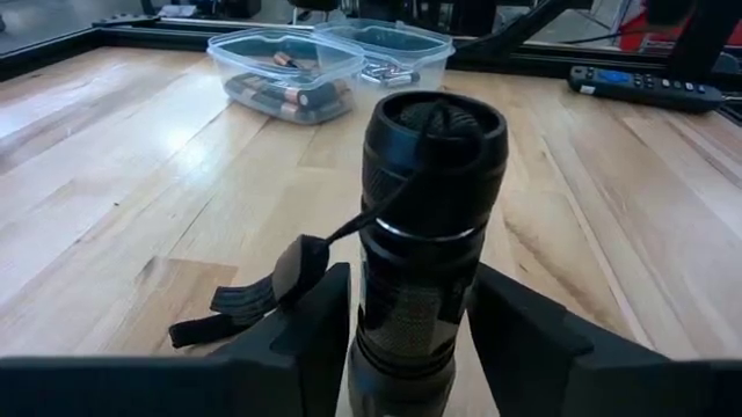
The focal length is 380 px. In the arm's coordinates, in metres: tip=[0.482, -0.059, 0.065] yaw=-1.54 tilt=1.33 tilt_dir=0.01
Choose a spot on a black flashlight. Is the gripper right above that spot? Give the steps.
Black flashlight: pixel (436, 132)
Where the gripper would land: (409, 277)
Error right in the image ≈ -0.004 m
Error up in the image ≈ -0.020 m, ignoring height (the point only appears above the landing spot because of the viewpoint)
Image right, in the arm's axes = (cos(yaw), sin(yaw)) = (cos(-1.54), sin(-1.54)) = (0.031, -1.000)
Image up, in the arm's axes = (-sin(yaw), cos(yaw)) = (1.000, 0.031)
Move = error right · image right + error up · image up = -0.004 · (0.031, -1.000) + (-0.020) · (1.000, 0.031) = (-0.020, 0.003) m
Goal = tip + move = (0.482, -0.059) + (-0.020, 0.003) = (0.462, -0.056) m
Distance to move = √((-0.020)² + 0.003²) = 0.02022 m
Lined up (within 0.02 m)? 0.02022 ≥ 0.02, so no
